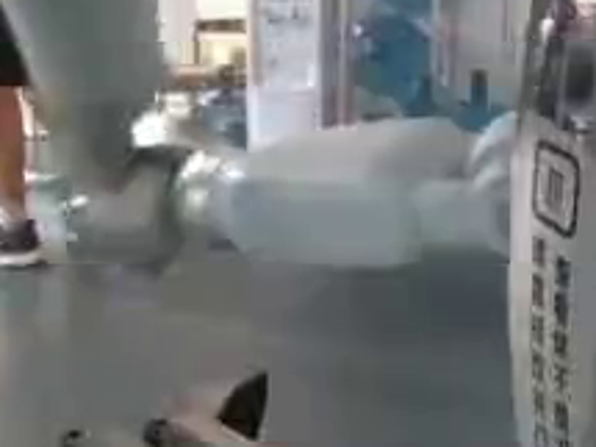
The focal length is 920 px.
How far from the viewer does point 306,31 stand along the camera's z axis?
10.832 feet

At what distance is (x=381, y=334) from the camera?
198.2 centimetres

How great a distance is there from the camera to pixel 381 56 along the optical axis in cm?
310.5

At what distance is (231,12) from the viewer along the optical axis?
3.913 metres
